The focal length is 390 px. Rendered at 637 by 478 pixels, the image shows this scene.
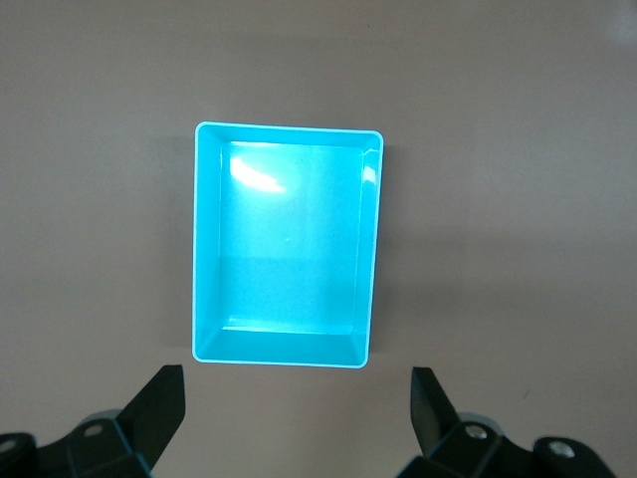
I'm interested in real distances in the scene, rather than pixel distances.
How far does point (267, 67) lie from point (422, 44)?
23.8cm

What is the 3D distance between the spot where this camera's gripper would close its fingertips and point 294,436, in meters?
0.559

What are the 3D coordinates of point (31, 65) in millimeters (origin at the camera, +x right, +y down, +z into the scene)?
(-429, -263, 566)

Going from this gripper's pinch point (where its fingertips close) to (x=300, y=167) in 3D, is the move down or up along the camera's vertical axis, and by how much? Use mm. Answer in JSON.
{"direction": "up", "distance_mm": 179}

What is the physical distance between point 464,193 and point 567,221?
179 mm

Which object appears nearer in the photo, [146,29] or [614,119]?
[146,29]

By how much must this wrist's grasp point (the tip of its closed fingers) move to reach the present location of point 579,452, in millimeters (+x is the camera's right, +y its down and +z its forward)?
(75, -10, -69)

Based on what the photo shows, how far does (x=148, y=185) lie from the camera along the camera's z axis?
59.4cm

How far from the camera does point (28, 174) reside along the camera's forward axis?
1.922 feet

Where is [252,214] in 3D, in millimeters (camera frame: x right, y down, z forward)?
(-109, -45, 607)

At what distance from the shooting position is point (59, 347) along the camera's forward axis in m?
0.621

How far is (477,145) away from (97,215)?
1.982 ft

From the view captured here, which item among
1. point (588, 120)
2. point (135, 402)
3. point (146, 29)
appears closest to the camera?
point (135, 402)

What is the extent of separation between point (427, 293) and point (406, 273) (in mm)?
49

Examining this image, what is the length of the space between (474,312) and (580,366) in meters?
0.215

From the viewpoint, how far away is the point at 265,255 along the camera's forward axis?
0.616 metres

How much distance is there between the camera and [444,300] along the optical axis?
63.2 cm

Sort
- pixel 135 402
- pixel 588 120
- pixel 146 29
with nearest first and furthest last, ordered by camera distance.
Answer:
1. pixel 135 402
2. pixel 146 29
3. pixel 588 120

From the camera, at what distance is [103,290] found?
0.612 m

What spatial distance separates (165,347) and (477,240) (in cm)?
53.5

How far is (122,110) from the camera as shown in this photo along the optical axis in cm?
57.9

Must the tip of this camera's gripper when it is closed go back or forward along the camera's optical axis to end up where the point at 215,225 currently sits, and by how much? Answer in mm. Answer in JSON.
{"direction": "forward", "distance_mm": 424}

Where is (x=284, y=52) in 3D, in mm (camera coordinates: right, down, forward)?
(-56, -287, 576)

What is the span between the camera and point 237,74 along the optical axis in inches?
22.75

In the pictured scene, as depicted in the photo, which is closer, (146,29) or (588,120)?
(146,29)

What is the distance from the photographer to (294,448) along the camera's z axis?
65.6cm
